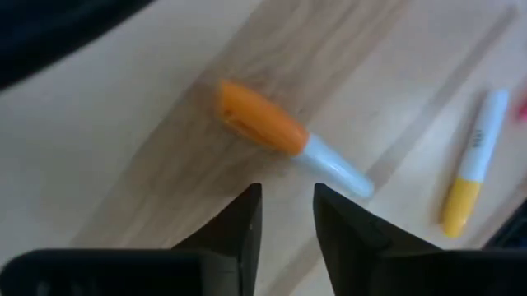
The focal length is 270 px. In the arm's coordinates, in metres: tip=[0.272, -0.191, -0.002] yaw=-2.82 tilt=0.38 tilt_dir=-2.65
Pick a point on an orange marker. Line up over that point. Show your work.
Orange marker: pixel (283, 135)
Going straight down, the gripper lands at: (281, 189)
Gap right in the image ≈ -0.004 m
Gap up in the image ≈ 0.028 m
Image right, in the arm's axes = (cos(yaw), sin(yaw)) = (cos(-2.82), sin(-2.82)) = (-0.949, -0.316)
Image up, in the arm's axes = (-sin(yaw), cos(yaw)) = (0.316, -0.949)
Move = gap right · image right + gap up · image up = -0.004 · (-0.949, -0.316) + 0.028 · (0.316, -0.949) = (0.013, -0.025) m
New position = tip + move = (0.272, -0.191) + (0.013, -0.025) = (0.285, -0.216) m
Length of the move = √(0.013² + (-0.025)²) = 0.028 m
Lined up already (within 0.02 m)? 0.028 ≥ 0.02, so no
